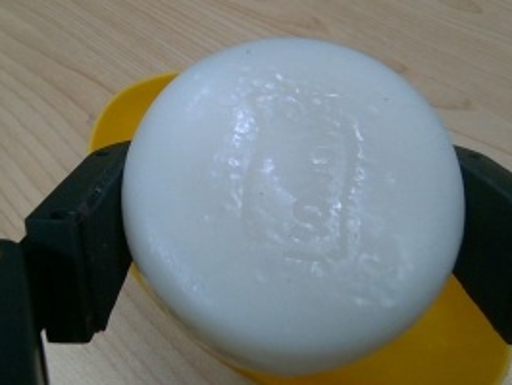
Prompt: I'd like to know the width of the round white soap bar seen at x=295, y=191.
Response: Something like 2.4 inches.

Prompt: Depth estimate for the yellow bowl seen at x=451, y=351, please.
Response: Roughly 3.9 inches.

